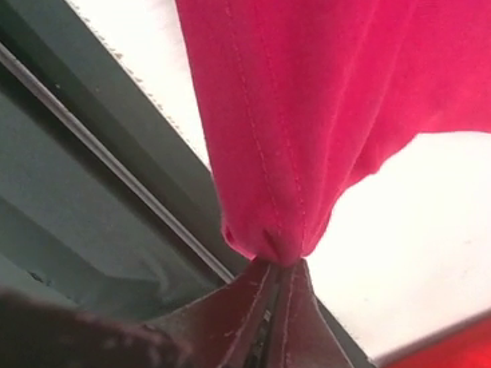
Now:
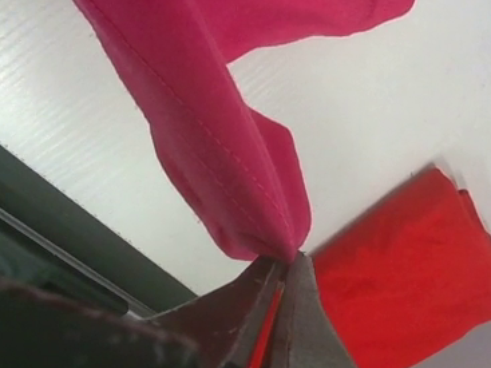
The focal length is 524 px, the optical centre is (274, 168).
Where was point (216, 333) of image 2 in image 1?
on the gripper
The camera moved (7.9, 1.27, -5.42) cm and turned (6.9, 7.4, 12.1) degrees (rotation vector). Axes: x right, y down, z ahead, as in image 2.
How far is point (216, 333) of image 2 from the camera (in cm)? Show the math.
Same point in image 1: it moves with the camera, so can't triangulate
Depth ≈ 8.3 cm
